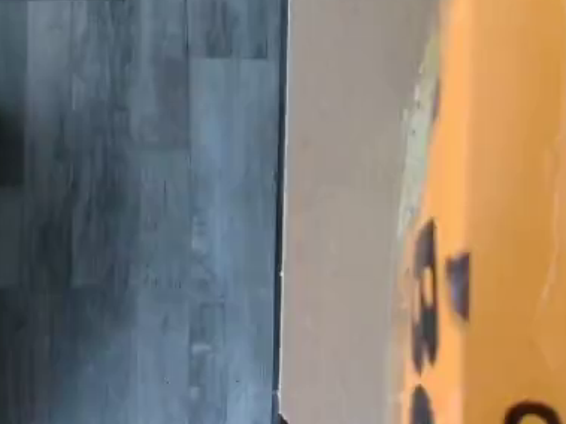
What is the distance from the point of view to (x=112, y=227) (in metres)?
0.971

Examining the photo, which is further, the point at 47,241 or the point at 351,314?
the point at 47,241

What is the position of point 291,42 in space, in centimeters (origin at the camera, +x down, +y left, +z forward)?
(-4.8, -0.3, 25.5)

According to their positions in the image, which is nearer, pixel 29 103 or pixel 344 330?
pixel 344 330

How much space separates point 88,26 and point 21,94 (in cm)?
10.2

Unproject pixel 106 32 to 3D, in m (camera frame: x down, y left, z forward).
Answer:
(-0.192, 0.188, 0.987)

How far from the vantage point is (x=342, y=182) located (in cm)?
25.1

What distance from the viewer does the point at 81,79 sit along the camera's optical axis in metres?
0.984

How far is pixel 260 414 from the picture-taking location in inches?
37.32

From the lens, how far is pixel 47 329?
966 millimetres

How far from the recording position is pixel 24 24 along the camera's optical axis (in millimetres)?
991

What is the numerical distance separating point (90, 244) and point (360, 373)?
0.758 m

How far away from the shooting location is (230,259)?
37.97 inches

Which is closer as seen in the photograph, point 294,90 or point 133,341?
point 294,90

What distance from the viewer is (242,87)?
0.981m

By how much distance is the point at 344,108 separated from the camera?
0.253 m

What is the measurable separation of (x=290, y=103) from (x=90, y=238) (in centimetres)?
74.9

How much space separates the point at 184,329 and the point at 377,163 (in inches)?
28.86

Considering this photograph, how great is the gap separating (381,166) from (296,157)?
24 millimetres

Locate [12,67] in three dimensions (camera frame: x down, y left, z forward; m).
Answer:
(-0.153, 0.287, 0.987)

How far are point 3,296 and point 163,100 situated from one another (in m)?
0.266
